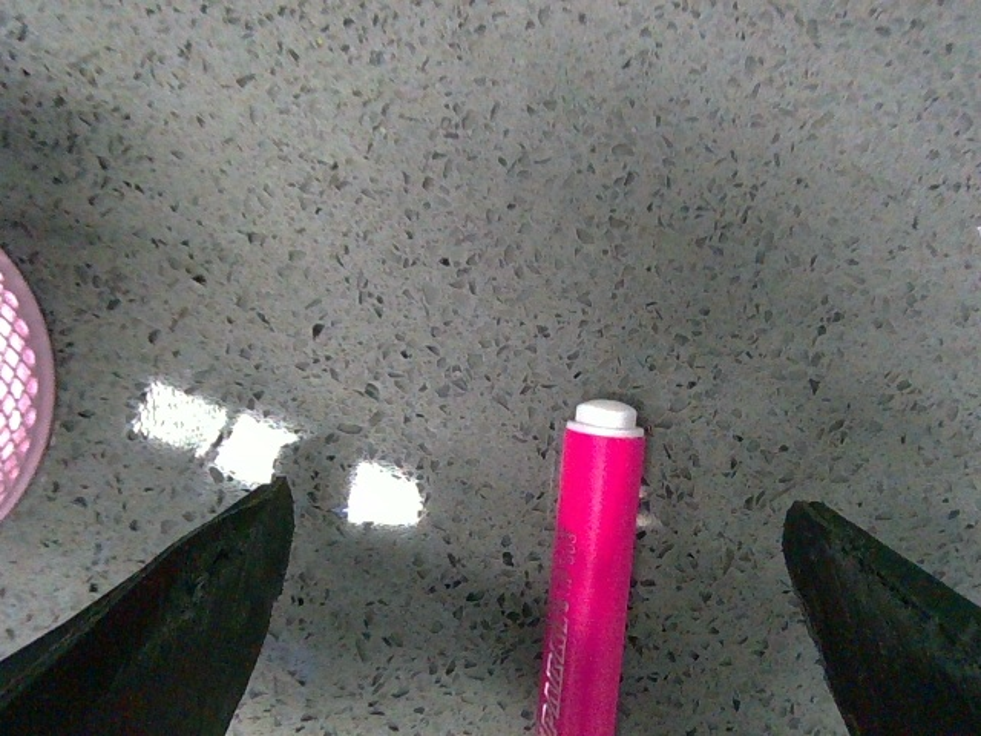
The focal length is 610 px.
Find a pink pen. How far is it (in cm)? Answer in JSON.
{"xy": [601, 471], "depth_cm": 10.7}
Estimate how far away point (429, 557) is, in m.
0.12
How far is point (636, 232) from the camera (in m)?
0.12
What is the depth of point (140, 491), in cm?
11.1
